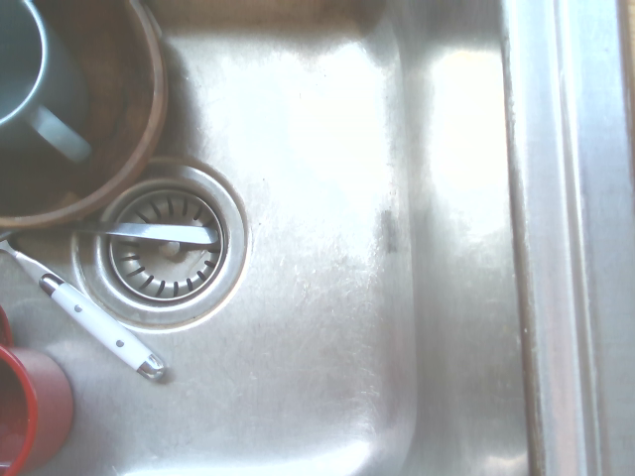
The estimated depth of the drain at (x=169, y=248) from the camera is 38.8 cm.
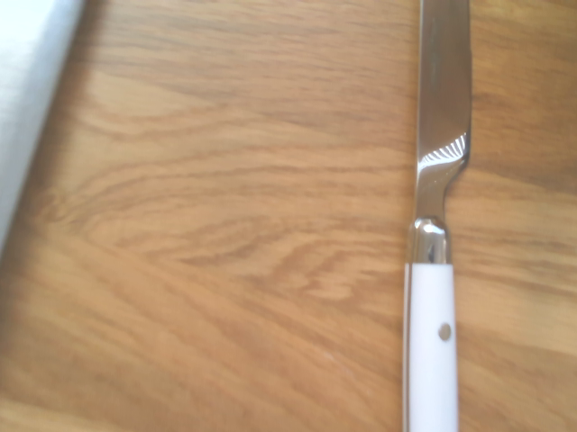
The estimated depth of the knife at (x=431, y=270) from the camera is 15.5 cm.
